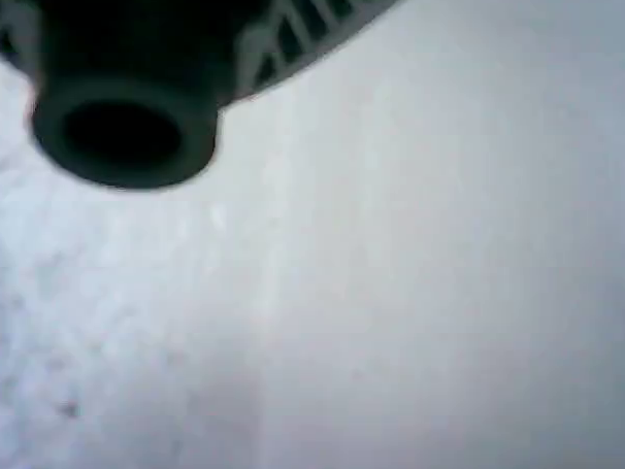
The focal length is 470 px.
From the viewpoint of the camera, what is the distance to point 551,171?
0.585 ft

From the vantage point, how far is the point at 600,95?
166 mm

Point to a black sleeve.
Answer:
[125,136]

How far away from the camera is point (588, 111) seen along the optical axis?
0.168 meters

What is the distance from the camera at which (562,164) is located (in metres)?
0.177
